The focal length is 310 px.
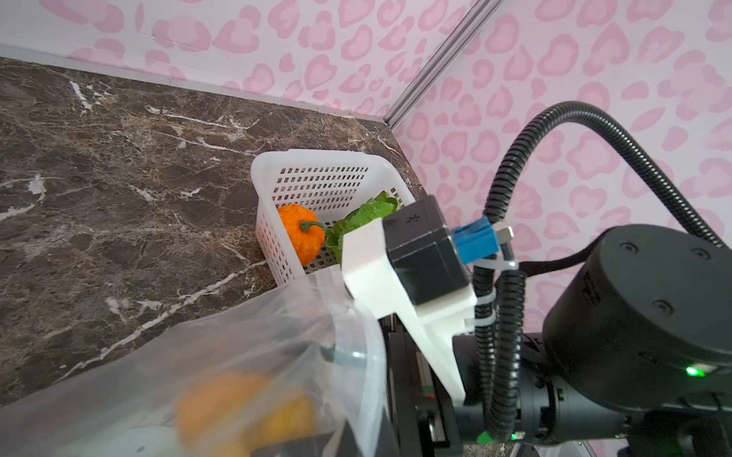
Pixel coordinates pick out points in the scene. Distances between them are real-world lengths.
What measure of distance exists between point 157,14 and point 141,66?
76 mm

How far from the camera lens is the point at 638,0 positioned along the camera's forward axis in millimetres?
557

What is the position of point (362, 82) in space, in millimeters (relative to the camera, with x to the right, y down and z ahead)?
(-8, -309, 723)

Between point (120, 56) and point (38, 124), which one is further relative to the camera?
point (120, 56)

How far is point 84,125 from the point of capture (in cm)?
35.4

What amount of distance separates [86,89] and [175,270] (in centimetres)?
24.0

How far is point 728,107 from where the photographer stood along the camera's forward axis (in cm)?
50.8

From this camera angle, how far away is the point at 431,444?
13.6cm

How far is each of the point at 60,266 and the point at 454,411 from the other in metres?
0.349

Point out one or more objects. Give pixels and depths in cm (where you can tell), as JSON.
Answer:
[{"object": "white perforated basket", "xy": [270, 237]}, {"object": "orange pumpkin", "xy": [302, 237], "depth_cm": 38.9}]

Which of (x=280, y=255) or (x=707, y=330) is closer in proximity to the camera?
(x=707, y=330)

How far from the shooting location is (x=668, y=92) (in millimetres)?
549

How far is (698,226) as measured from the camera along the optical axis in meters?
0.160

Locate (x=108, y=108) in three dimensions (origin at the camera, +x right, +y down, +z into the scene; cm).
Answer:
(-31.3, -13.5, 38.3)

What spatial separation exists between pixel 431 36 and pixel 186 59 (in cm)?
50.6

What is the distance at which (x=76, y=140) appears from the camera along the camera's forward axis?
34.1cm

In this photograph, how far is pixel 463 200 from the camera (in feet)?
2.660

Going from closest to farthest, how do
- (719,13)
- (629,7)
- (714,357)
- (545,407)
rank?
1. (714,357)
2. (545,407)
3. (719,13)
4. (629,7)
